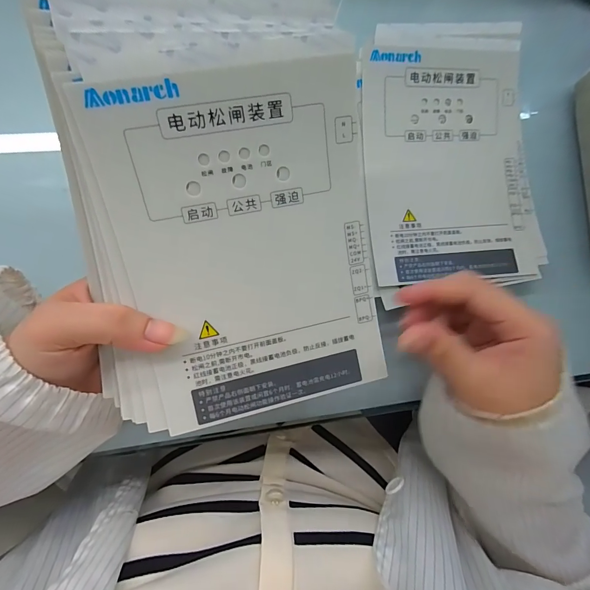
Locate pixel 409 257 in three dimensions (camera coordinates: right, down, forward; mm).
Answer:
(87, -29, 271)

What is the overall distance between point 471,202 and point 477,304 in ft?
0.373

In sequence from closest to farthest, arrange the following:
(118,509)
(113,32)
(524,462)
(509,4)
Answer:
(113,32) < (524,462) < (118,509) < (509,4)

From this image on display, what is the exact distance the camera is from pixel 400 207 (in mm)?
276

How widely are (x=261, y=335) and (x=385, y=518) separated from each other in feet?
0.534

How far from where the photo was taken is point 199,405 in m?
0.199

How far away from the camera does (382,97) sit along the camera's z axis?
268 millimetres

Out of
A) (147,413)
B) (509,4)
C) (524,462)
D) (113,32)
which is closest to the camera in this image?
(113,32)

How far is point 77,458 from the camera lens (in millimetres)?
236

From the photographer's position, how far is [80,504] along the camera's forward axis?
284 mm

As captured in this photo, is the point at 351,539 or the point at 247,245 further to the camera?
the point at 351,539

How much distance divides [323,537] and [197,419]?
118mm

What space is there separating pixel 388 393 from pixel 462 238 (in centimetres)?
13.5

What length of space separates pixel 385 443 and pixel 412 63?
0.350 meters

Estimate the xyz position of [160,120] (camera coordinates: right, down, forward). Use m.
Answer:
(-0.062, -0.080, 0.163)

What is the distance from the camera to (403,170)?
0.904ft

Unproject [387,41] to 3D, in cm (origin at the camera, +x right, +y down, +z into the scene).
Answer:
(6.8, -18.6, 25.9)

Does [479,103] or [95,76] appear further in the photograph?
[479,103]

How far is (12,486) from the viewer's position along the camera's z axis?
0.724 feet

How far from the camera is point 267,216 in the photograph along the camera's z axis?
19.0 centimetres

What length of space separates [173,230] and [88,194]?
0.041m

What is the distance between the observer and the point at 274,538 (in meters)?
0.222

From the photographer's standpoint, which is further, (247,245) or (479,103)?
(479,103)
